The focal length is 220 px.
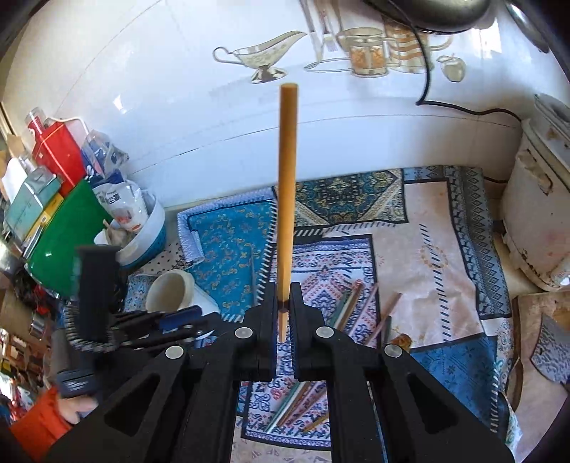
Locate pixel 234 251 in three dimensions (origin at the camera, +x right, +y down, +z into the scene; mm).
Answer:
(-83, 31, 413)

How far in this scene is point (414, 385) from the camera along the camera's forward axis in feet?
0.157

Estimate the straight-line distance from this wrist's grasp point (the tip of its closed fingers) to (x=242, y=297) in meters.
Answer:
0.234

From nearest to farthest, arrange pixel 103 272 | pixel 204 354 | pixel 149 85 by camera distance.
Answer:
pixel 204 354 → pixel 103 272 → pixel 149 85

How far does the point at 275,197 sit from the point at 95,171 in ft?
1.168

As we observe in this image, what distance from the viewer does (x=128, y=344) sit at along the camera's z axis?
11.8 centimetres

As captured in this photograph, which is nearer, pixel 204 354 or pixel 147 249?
pixel 204 354

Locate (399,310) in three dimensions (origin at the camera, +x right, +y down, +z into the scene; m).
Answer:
(0.166, 0.103, 0.257)

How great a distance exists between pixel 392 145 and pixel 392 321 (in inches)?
10.62

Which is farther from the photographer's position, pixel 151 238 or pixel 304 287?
pixel 151 238

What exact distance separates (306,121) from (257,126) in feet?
0.259

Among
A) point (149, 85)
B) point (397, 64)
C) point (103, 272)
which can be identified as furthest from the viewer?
point (149, 85)

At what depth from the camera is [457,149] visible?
0.874ft

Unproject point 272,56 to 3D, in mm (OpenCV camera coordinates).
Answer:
(-8, -244, 226)

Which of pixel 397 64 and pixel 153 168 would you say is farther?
pixel 153 168

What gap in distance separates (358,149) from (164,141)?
357 mm

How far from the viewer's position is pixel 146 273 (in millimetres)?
397

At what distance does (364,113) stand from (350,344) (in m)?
0.317

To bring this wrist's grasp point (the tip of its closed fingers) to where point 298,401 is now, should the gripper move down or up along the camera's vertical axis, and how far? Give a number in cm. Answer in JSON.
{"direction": "down", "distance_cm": 17.5}

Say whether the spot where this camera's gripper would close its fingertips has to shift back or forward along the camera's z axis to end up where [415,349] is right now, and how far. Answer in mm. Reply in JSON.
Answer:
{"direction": "forward", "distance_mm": 88}

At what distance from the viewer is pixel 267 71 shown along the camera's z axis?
0.804 feet

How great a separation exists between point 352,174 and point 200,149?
0.279m

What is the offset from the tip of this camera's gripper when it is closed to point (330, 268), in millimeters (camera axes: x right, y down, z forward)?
(79, 14, 202)

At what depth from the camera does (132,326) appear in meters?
0.167

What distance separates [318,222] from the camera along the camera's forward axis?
15.72 inches

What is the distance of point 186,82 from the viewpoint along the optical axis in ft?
0.863

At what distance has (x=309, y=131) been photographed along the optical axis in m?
0.317
